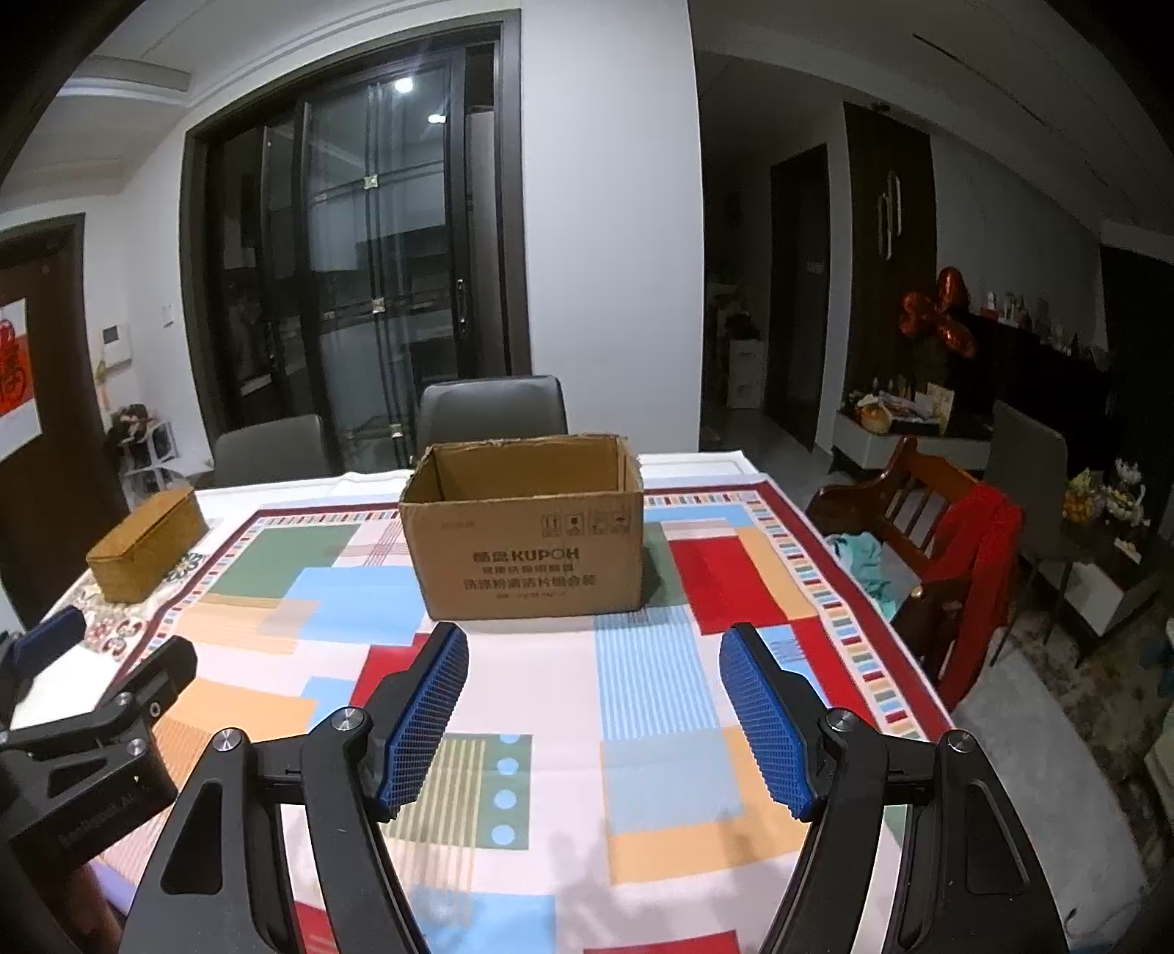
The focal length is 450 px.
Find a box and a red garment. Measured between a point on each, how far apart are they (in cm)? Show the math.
Box: at (511, 528), depth ≈ 40.9 cm
Red garment: at (976, 541), depth ≈ 53.0 cm
Offset in the image plane ≈ 68.6 cm
Depth offset = 53.0 - 40.9 = 12.1 cm
Straight-line distance = √(offset in the image plane² + depth offset²) = √(68.6² + 12.1²) = 69.7 cm
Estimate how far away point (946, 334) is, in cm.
178.9
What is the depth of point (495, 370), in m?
1.580
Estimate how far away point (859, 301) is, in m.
2.020
